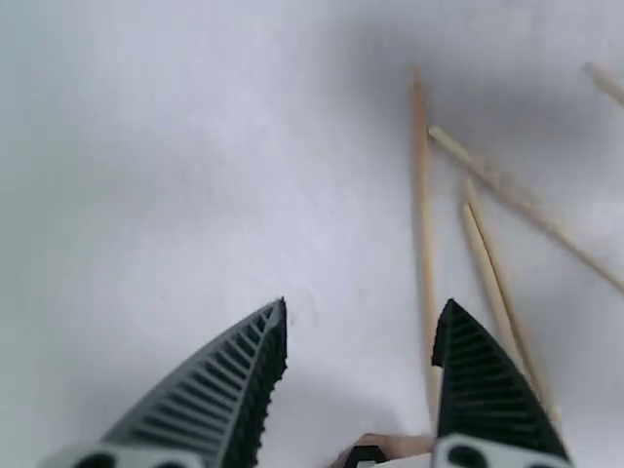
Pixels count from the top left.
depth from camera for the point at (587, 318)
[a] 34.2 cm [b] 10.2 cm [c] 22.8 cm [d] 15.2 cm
[c] 22.8 cm

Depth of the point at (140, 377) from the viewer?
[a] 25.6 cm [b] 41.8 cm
[a] 25.6 cm

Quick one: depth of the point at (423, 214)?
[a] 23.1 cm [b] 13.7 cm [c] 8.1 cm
[a] 23.1 cm

